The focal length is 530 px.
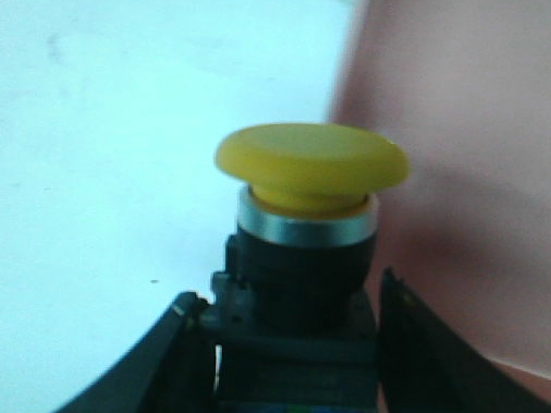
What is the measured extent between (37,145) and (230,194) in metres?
0.106

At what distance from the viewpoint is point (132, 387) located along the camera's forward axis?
7.9 centimetres

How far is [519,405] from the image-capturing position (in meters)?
0.071

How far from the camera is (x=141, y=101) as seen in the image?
284 millimetres

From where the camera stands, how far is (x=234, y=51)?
278 mm

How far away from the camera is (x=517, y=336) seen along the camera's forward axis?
28.7 cm

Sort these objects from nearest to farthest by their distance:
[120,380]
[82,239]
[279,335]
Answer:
[120,380] < [279,335] < [82,239]

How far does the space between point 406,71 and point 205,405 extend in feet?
0.698

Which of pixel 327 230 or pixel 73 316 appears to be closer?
pixel 327 230

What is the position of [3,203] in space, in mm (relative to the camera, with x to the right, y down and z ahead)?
(-147, -2, 295)

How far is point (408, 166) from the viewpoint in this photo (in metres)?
0.276

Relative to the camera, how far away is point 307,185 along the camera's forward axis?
9.5 centimetres

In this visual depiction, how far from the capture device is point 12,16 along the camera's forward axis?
281 mm

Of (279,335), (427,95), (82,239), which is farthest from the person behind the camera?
(82,239)

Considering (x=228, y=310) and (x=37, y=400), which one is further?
(x=37, y=400)

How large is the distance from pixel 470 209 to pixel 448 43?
0.086 meters

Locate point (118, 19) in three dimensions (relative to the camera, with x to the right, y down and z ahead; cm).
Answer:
(-8.2, -9.8, 27.9)

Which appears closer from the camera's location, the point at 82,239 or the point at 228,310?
the point at 228,310

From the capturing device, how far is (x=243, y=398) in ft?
0.337

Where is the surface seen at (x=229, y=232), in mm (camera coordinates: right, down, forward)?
(-25, 14, 292)

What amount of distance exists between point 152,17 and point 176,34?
1.5 centimetres

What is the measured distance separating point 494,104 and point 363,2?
0.084m

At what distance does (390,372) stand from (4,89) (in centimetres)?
26.3
